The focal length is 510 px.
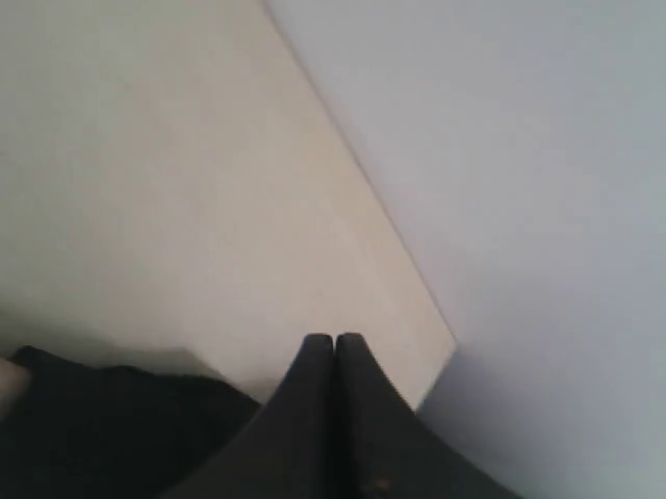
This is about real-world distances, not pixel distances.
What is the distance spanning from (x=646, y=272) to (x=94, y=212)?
0.368 metres

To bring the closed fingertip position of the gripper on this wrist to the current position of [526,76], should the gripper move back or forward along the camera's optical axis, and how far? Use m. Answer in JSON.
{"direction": "forward", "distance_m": 0.175}

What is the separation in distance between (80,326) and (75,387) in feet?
0.148

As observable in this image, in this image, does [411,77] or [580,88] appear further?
[411,77]

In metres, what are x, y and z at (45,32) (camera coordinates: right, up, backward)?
(-0.177, 0.122, -0.321)

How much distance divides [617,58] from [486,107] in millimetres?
91

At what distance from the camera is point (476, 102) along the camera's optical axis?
33.6cm

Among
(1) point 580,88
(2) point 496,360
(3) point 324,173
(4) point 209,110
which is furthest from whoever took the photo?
(2) point 496,360

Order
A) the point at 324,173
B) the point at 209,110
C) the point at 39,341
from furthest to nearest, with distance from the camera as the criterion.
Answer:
the point at 324,173 → the point at 209,110 → the point at 39,341

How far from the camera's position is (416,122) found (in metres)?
0.396

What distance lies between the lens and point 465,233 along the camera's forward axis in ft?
1.512

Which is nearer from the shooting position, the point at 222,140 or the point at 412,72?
the point at 412,72

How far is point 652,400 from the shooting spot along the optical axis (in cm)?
43.2

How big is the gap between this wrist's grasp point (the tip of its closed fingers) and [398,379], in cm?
49.4

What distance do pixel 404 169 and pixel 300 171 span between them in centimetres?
9.3

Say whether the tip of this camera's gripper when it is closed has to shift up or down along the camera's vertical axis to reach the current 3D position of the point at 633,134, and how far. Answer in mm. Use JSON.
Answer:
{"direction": "up", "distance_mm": 84}

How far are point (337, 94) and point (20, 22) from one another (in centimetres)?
23.3

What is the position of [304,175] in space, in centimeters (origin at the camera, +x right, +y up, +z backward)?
(-2.5, 4.9, -46.1)

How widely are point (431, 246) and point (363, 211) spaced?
79 millimetres

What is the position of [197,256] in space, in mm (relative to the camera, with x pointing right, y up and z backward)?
(-106, -21, -403)

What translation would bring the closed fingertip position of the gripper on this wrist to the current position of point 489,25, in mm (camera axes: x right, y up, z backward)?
(86, 147, -167)

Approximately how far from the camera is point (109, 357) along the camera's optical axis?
0.369m

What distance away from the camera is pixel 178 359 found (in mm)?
404

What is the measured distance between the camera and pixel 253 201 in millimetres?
430

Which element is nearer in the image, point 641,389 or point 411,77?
point 411,77

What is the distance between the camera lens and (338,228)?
49.5cm

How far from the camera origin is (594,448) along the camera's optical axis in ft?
1.914
